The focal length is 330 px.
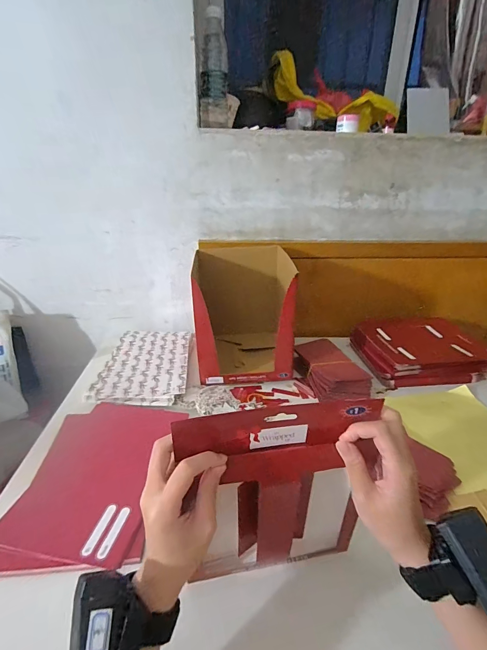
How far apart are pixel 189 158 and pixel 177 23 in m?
0.241

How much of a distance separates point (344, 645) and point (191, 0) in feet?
3.440

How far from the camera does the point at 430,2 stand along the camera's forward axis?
1.138 metres

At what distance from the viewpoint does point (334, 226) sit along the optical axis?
31.99 inches

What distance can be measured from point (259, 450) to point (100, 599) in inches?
6.29

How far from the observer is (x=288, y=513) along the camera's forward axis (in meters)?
0.335

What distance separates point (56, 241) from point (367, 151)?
2.527 feet

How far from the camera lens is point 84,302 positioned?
0.862 m

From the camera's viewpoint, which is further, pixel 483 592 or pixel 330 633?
pixel 330 633

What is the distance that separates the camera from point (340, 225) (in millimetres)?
820

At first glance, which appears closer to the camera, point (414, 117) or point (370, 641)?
point (370, 641)

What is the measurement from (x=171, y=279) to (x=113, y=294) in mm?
157

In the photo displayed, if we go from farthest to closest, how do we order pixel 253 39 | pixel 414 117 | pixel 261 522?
pixel 253 39
pixel 414 117
pixel 261 522

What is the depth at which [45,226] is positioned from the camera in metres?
0.771

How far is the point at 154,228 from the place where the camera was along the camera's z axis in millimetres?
801

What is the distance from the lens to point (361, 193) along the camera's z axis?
812 millimetres

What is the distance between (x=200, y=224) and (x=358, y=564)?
2.330 ft

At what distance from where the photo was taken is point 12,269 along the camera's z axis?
0.820 meters

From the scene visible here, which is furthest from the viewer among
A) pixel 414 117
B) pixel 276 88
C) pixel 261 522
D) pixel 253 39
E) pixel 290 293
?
pixel 253 39

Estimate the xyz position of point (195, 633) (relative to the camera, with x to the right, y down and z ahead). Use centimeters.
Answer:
(-5.4, 34.9, 36.9)

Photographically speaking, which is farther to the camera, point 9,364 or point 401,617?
point 9,364

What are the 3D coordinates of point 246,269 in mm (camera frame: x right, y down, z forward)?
(9, -143, 839)

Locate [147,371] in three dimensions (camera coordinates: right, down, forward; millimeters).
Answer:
(-209, 101, 713)
